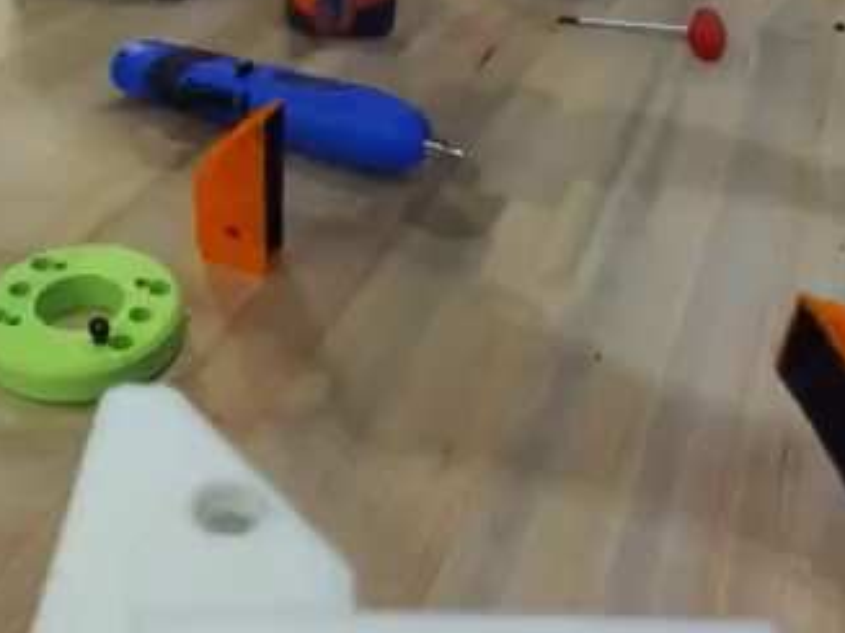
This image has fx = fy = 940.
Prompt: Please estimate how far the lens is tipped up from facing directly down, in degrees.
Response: 51

